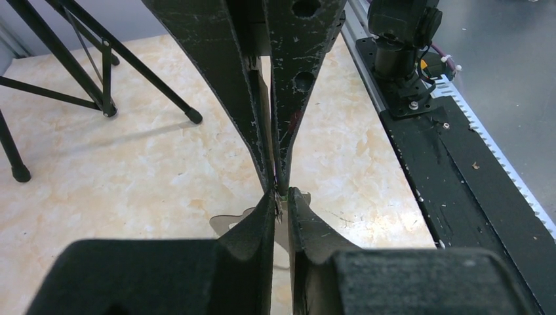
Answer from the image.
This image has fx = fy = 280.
Which one is closer to the lens, pixel (x=197, y=119) or pixel (x=344, y=246), in this image? Answer: pixel (x=344, y=246)
Depth-wise, pixel (x=269, y=199) or pixel (x=130, y=126): which comes first? Answer: pixel (x=269, y=199)
Depth reading at pixel (x=105, y=235) in mm? A rough figure will do. Answer: 361
Estimate how far from the lens pixel (x=114, y=183) is. Give it in mm. A rough figure will do. Answer: 406
Now find how far pixel (x=105, y=235) is from pixel (x=197, y=119). Give it in mm. A rough figure will do. Answer: 207
If you stretched a string from pixel (x=269, y=199) straight to pixel (x=114, y=183), how long would it be in mm? A rough figure will do. Answer: 367
Along the viewing direction, how far away is pixel (x=364, y=137) in mm? A rough figure will do. Answer: 411
